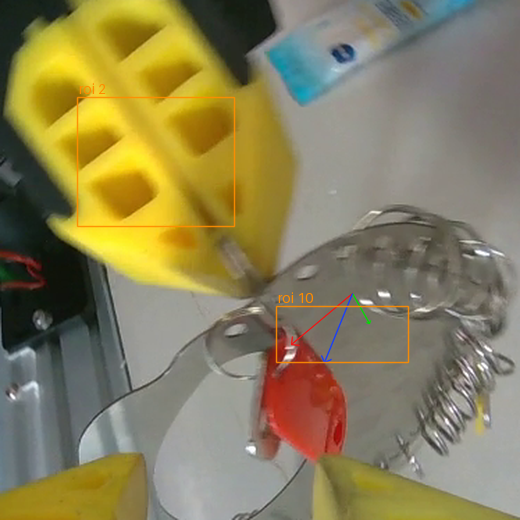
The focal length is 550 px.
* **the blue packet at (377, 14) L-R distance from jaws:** 114 mm to the right
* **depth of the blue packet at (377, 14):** 418 mm
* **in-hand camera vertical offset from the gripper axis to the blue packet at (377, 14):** 70 mm up
